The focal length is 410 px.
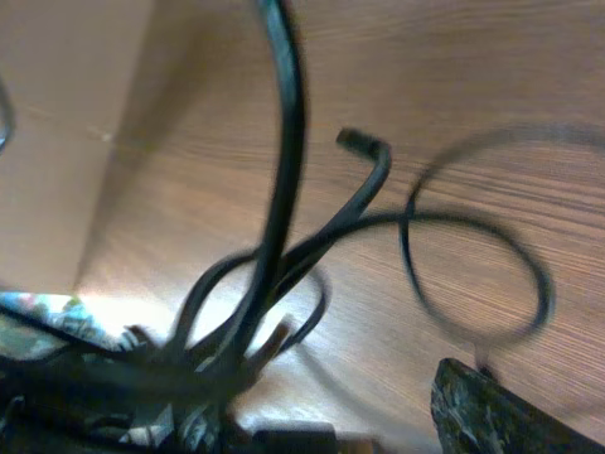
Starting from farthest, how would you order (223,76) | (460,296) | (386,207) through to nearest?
1. (223,76)
2. (386,207)
3. (460,296)

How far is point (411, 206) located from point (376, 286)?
84 millimetres

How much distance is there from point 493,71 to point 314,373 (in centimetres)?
33.4

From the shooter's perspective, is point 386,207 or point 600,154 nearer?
point 600,154

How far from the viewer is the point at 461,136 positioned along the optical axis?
0.377m

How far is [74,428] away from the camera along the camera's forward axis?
80 millimetres

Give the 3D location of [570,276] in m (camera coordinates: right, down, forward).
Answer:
(0.187, 0.035, 0.305)

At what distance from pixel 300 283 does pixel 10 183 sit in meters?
0.736

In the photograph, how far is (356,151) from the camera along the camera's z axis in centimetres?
45.3

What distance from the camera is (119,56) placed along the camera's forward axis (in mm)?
908

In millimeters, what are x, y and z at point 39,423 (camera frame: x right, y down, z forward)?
(-46, 35, 67)

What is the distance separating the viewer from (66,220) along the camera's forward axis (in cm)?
92.0

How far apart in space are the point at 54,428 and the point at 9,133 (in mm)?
950

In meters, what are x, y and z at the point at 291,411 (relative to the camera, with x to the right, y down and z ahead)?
(-0.013, 0.201, 0.445)

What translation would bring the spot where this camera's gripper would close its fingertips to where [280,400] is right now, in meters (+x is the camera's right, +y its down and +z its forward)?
(-0.016, 0.160, 0.364)

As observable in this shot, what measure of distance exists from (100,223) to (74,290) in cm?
19.0

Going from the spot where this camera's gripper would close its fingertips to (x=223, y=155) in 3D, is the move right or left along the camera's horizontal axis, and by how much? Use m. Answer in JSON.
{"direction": "left", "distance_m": 0.114}

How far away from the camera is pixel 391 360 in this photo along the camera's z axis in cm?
38.1

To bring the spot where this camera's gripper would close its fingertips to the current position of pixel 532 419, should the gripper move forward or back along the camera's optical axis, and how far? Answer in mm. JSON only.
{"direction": "back", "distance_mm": 23}

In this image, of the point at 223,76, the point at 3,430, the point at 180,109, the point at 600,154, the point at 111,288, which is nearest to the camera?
the point at 3,430

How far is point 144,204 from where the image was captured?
0.782 m

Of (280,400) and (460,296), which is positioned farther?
(280,400)

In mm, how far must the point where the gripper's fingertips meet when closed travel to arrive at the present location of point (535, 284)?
288

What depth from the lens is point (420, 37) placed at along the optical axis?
428 mm

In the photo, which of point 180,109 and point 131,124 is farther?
point 131,124

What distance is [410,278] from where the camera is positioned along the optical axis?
1.260 ft

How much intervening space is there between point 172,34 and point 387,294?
743 mm
